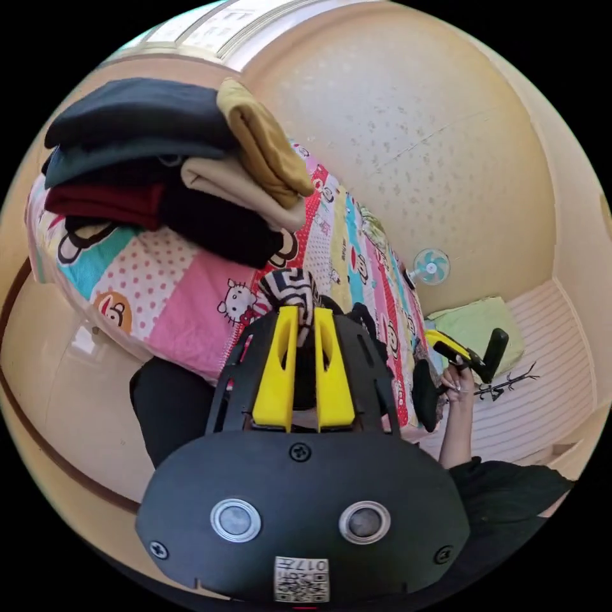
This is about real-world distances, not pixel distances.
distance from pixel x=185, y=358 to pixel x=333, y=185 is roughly 1.365 metres
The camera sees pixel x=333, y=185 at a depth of 1.102 metres.
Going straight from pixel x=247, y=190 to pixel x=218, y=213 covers 0.056 metres.
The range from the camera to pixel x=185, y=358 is 0.202 metres.
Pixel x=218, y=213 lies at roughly 0.229 metres from the camera.
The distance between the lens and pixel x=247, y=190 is 0.217 metres.
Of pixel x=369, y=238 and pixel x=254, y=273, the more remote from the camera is pixel x=369, y=238.
